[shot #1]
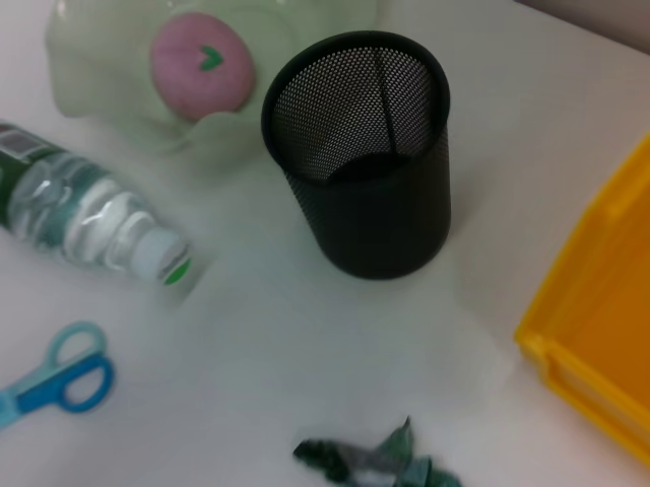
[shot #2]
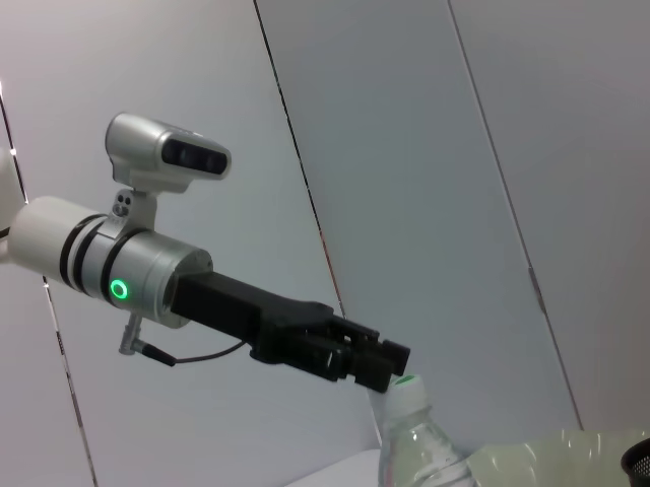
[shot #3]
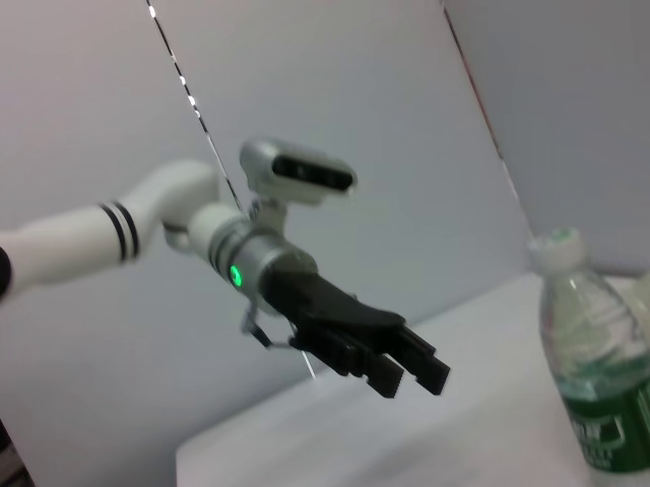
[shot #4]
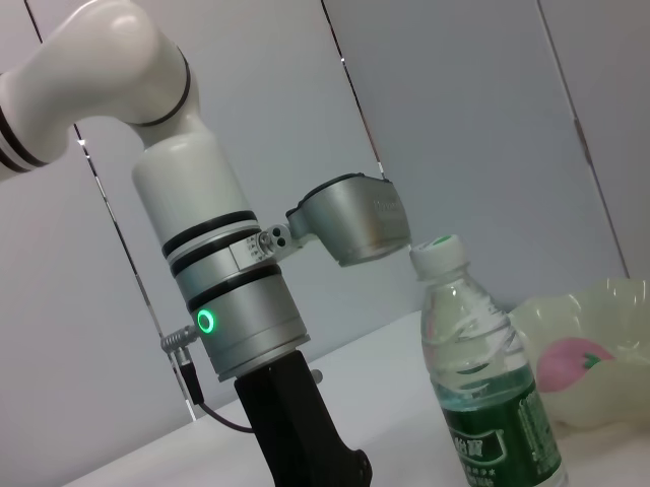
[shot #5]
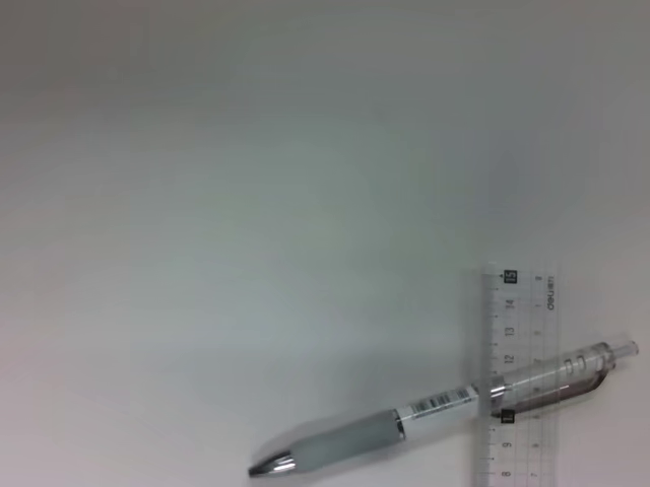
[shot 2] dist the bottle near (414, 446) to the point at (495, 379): 0.391 m.
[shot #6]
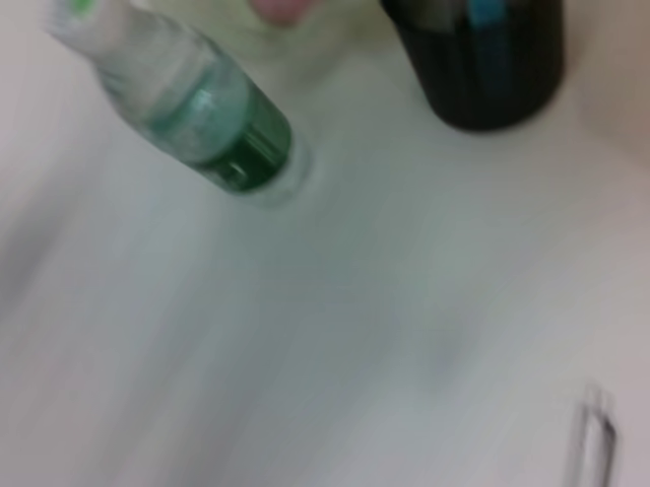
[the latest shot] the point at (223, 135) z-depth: 0.313 m.
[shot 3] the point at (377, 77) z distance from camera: 0.917 m.
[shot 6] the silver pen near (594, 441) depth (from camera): 0.292 m.
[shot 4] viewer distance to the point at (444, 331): 0.369 m.
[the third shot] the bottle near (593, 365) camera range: 0.369 m.
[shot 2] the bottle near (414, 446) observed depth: 0.351 m.
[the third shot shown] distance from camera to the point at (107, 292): 0.849 m.
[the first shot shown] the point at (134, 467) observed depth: 0.324 m.
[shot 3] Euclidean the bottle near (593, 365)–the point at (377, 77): 0.641 m.
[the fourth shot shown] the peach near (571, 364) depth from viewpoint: 0.467 m.
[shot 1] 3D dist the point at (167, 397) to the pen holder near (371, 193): 0.168 m.
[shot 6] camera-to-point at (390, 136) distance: 0.373 m.
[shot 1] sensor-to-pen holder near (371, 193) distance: 0.260 m.
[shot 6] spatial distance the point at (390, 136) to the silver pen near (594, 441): 0.199 m.
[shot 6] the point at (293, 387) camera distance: 0.352 m.
